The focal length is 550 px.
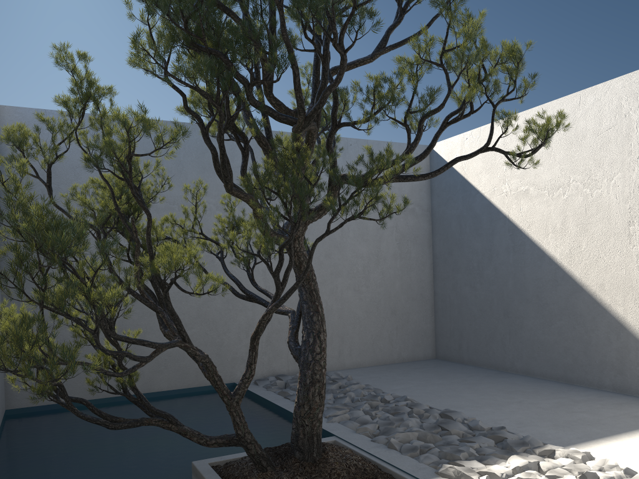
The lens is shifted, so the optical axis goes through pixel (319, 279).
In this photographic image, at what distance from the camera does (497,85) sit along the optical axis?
8.32 feet

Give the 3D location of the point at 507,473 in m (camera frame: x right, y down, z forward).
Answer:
(1.01, 1.05, 2.98)

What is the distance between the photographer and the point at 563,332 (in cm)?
536

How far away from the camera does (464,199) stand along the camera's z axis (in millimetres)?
6552

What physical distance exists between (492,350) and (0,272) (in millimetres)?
5480

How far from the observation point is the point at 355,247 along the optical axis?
21.7 feet

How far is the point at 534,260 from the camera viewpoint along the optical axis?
18.5ft

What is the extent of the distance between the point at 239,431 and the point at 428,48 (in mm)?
2038

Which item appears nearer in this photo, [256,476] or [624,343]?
[256,476]

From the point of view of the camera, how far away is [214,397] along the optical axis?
544 centimetres

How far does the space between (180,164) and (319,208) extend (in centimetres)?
318

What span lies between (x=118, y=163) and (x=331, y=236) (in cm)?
432

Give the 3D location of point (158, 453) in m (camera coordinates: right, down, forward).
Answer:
(-1.09, 1.18, 3.73)

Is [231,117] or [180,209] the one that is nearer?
[231,117]

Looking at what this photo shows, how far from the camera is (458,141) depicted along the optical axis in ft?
21.7

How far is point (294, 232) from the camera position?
8.03 feet

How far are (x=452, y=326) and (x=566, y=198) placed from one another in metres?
2.17

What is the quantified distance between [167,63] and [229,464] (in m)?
2.21

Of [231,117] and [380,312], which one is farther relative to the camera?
[380,312]

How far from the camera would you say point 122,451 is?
3813 millimetres

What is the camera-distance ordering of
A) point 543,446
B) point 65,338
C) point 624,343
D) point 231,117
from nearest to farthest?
point 231,117, point 543,446, point 624,343, point 65,338

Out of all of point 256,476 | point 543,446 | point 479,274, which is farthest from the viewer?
point 479,274

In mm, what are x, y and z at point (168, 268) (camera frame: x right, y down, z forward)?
(-582, -42, 2124)
